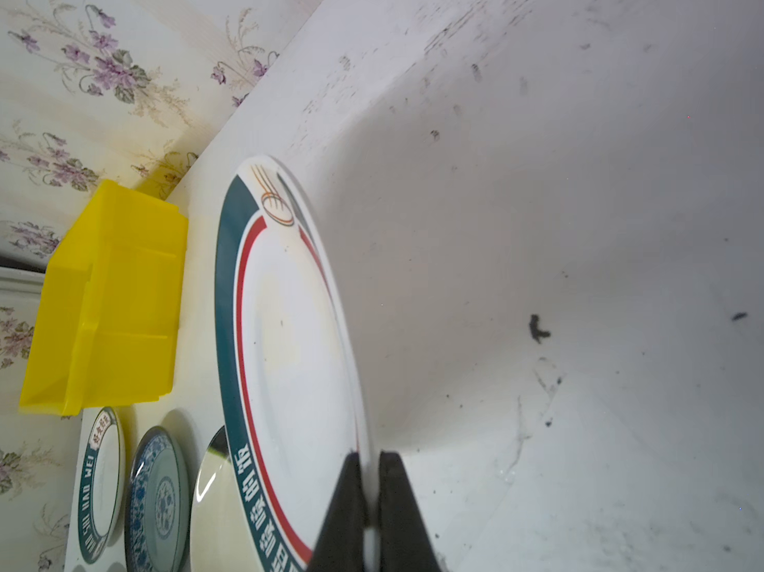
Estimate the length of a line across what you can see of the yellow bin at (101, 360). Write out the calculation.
Physical size ≈ 22.8 cm
Edges: (93, 406), (136, 191)
Size in pixels = √((136 - 93)² + (406 - 191)²) = 219 px
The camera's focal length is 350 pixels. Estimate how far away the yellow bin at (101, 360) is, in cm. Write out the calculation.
Distance = focal length × physical size / size in pixels = 350 × 22.8 / 219 = 36.4 cm
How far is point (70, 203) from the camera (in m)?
0.592
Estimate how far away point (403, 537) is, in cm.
6.2
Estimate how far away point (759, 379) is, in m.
0.113
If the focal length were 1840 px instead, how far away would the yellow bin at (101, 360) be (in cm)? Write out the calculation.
Distance = focal length × physical size / size in pixels = 1840 × 22.8 / 219 = 191.6 cm
